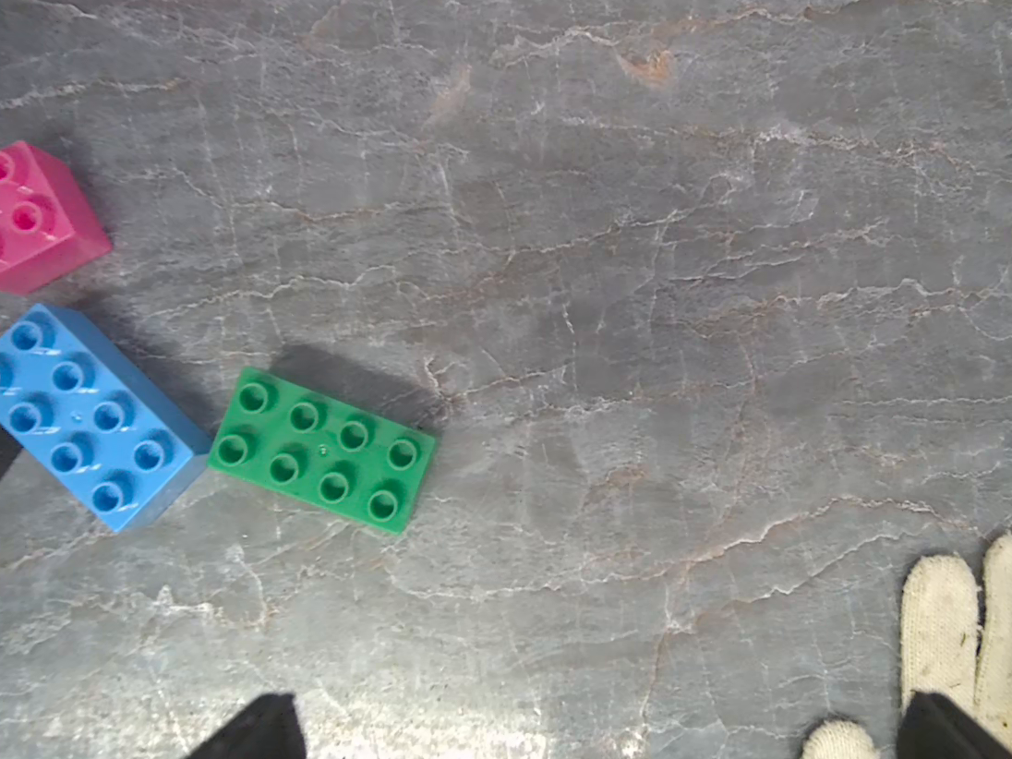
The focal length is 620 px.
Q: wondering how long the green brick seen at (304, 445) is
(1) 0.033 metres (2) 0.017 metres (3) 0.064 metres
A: (3) 0.064 metres
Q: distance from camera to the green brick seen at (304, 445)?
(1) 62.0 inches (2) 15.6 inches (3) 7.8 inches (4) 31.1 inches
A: (3) 7.8 inches
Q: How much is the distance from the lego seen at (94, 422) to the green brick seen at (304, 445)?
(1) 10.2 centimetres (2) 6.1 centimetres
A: (2) 6.1 centimetres
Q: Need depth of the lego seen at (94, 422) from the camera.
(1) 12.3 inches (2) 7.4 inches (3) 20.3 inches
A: (2) 7.4 inches
